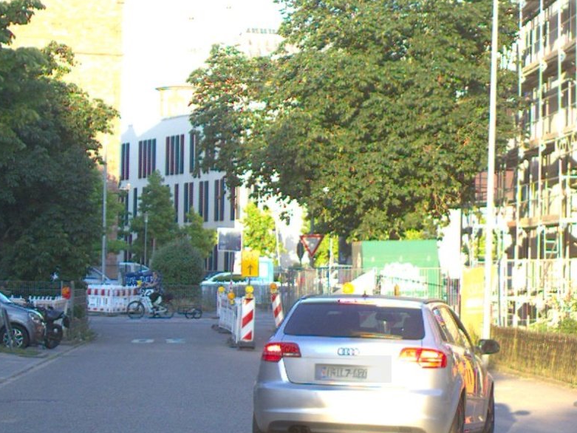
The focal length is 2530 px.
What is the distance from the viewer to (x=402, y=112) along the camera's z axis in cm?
6446

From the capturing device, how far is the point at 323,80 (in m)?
67.0

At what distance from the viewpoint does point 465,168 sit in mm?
63334

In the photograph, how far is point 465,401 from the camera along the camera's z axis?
20427 mm

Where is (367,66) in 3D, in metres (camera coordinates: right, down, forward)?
(2.01, -3.79, 64.71)

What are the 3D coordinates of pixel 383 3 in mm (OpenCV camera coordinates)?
(2437, -5445, 65367)

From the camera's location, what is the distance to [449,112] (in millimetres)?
63429

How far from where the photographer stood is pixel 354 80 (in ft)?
214

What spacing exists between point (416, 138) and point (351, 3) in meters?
5.94

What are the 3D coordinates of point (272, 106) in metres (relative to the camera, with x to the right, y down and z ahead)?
(-0.43, -2.84, 66.15)

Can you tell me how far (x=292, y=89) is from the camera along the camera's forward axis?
6652 cm

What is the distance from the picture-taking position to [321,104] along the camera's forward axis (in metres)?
63.8

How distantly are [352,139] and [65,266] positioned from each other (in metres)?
8.12

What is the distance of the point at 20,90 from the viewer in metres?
37.9
